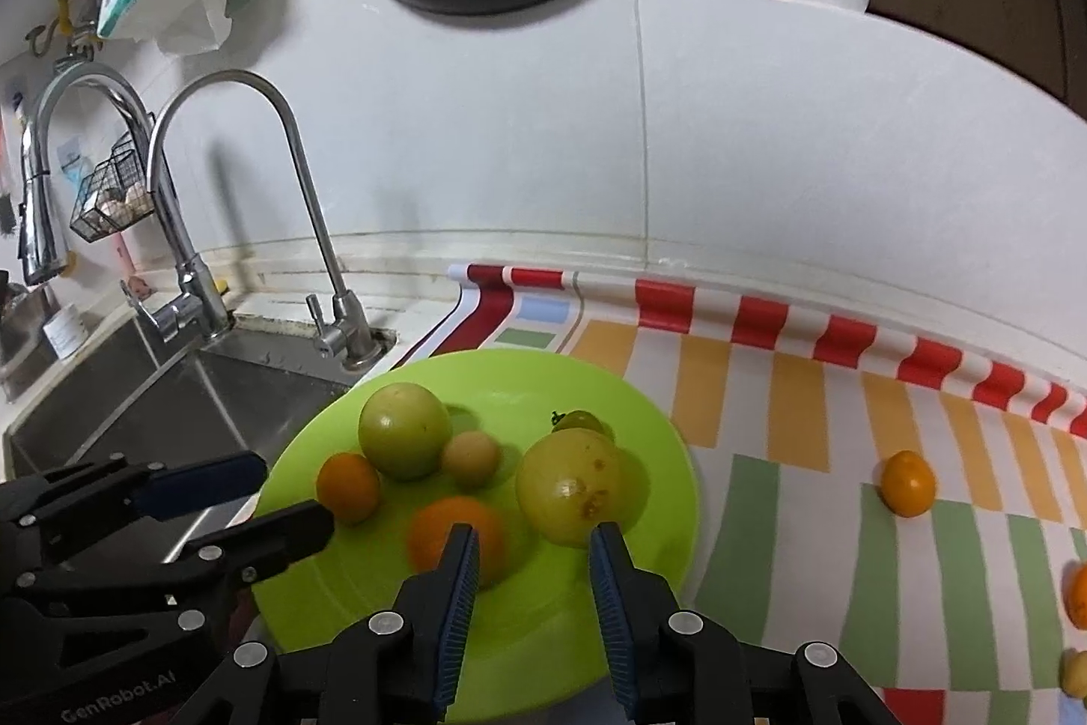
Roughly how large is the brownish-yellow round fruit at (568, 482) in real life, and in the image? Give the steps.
Actual span ≈ 4.6 cm
Endpoints: (568, 429), (568, 544)
Span in the image = 544 − 429 = 115 px
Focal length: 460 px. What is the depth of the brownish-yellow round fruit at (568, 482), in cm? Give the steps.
Distance = focal length × actual span / span in the image = 460 × 4.6 / 115 = 18.4 cm
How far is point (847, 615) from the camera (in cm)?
15.2
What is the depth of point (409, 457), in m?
0.216
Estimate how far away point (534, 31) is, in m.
0.228
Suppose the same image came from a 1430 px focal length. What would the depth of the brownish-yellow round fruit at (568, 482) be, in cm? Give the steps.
Distance = focal length × actual span / span in the image = 1430 × 4.6 / 115 = 57.2 cm
